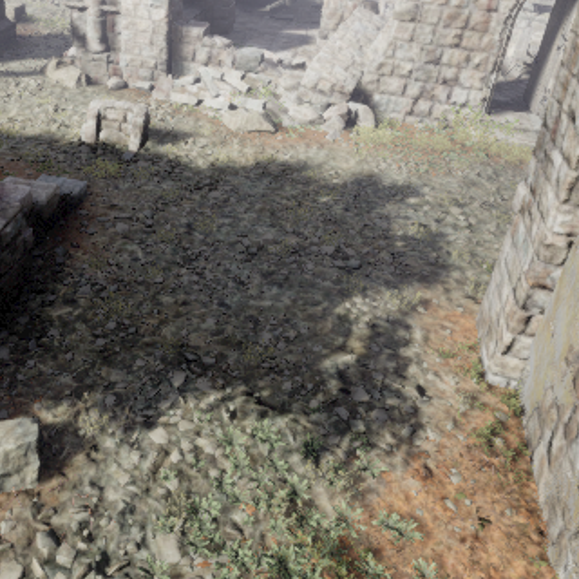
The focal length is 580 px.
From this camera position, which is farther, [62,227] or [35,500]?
[62,227]

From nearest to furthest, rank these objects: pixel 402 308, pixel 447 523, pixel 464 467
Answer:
pixel 447 523, pixel 464 467, pixel 402 308

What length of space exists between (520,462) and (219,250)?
4.95 metres

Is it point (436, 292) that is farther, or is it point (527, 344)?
point (436, 292)

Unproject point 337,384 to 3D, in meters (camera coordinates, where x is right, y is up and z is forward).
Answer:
(0.54, -1.05, 7.19)

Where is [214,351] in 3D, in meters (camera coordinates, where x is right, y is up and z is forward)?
(-0.95, -0.71, 7.35)

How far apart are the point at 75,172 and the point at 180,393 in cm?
605

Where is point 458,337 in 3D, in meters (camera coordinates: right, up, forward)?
(2.25, -0.56, 8.19)

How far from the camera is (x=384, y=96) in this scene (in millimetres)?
14801

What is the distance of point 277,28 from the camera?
20.2m

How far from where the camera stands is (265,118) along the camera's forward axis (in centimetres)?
1348

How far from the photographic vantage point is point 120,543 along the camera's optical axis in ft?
17.6

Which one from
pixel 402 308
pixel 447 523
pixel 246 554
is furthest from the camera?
pixel 402 308

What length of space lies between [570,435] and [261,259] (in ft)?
15.8

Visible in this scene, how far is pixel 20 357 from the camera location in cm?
693

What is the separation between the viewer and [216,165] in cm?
1170

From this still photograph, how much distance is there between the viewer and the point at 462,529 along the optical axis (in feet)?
19.5

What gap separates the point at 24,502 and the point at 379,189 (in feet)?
27.7

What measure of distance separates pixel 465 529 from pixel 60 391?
14.3 feet

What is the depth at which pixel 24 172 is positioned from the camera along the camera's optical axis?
10641mm

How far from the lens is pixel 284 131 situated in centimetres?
1368

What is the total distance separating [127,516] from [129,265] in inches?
157

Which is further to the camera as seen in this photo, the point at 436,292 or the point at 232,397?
the point at 436,292
